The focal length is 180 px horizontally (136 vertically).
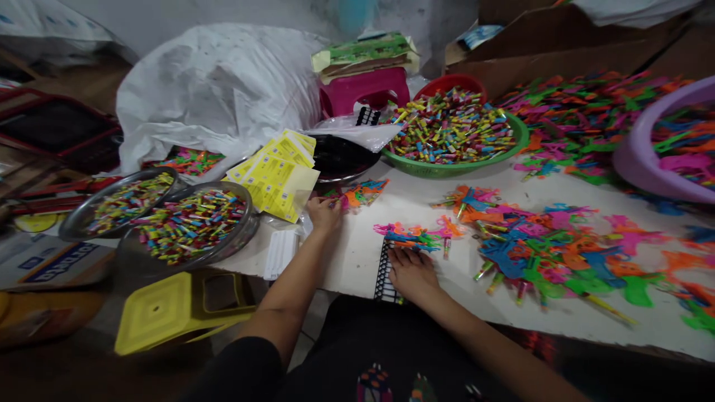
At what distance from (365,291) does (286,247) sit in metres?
0.22

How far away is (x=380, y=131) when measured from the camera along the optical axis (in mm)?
399

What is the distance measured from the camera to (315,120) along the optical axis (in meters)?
0.68

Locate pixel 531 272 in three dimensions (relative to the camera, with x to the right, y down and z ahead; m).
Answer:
(0.313, 0.172, 0.332)

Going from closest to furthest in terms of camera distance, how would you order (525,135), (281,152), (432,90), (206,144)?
(525,135), (281,152), (432,90), (206,144)

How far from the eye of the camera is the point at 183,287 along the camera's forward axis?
0.68 m

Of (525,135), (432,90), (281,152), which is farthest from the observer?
(432,90)

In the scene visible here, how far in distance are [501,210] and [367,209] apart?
31.8cm

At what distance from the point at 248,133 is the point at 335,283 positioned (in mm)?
687

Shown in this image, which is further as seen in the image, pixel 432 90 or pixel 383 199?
pixel 432 90

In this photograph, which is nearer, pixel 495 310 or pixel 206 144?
pixel 495 310

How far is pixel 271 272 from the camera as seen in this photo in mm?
389

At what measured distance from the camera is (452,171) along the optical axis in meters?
0.44

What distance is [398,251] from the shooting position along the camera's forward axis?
1.321 ft

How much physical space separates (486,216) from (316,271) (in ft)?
1.32

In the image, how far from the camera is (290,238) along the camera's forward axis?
43.9 centimetres

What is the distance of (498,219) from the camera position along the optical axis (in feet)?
1.31

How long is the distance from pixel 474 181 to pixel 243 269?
2.283ft

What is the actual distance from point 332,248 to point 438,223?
279 mm

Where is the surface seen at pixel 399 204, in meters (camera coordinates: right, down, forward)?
(0.116, 0.014, 0.498)

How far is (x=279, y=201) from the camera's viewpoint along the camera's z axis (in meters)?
0.49

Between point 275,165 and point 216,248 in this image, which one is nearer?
point 216,248

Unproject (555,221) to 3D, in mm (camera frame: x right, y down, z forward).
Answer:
(431, 59, 404)
